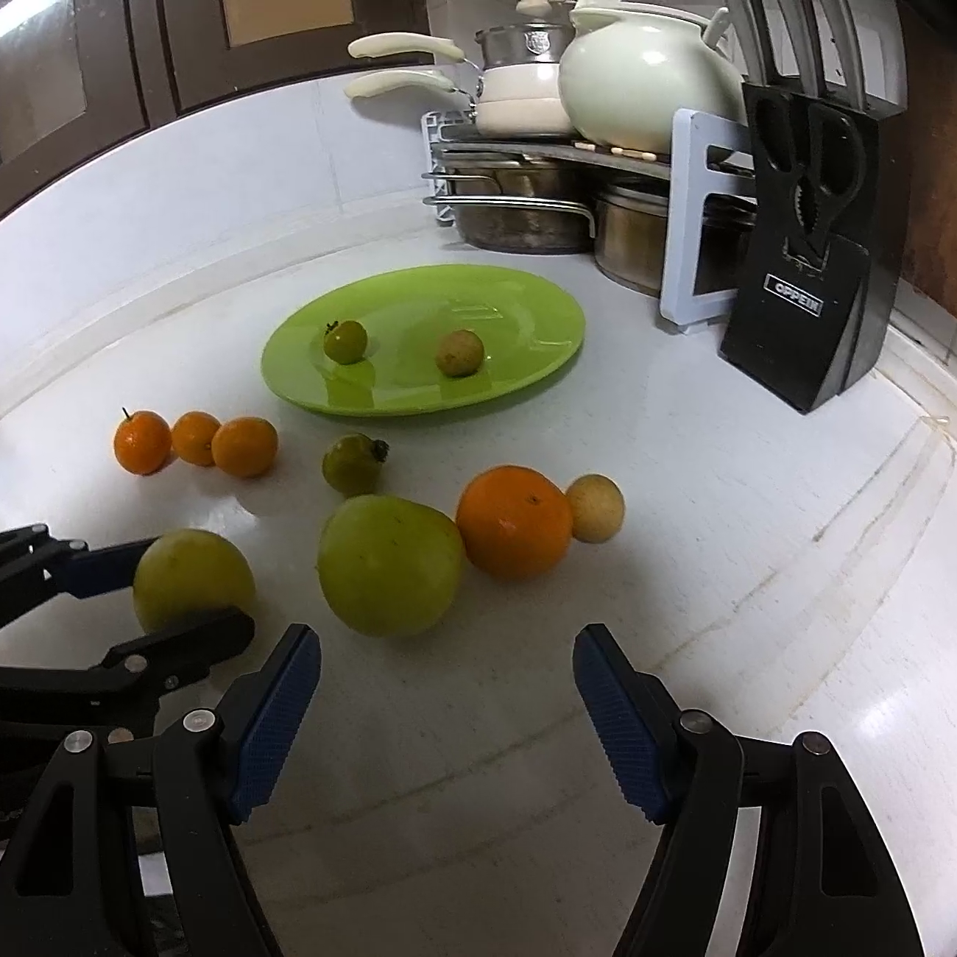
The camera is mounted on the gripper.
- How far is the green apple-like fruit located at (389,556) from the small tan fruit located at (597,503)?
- Just about 80mm.
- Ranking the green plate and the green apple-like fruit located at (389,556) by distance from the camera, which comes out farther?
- That's the green plate.
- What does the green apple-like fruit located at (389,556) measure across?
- Maybe 44mm.
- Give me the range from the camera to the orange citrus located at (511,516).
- It's 149mm away.
